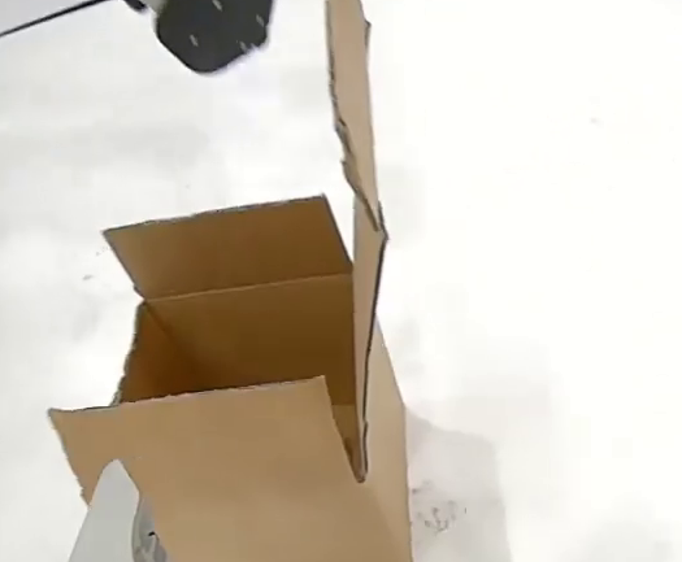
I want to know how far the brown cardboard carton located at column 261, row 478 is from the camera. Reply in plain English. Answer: Somewhere near 17.9 cm.
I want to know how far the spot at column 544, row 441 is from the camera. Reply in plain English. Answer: Somewhere near 23.9 cm.
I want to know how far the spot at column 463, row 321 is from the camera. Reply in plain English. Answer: Somewhere near 29.6 cm.
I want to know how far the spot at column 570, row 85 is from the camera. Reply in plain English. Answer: Somewhere near 41.6 cm.
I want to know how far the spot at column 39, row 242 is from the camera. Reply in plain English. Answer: Somewhere near 42.1 cm.
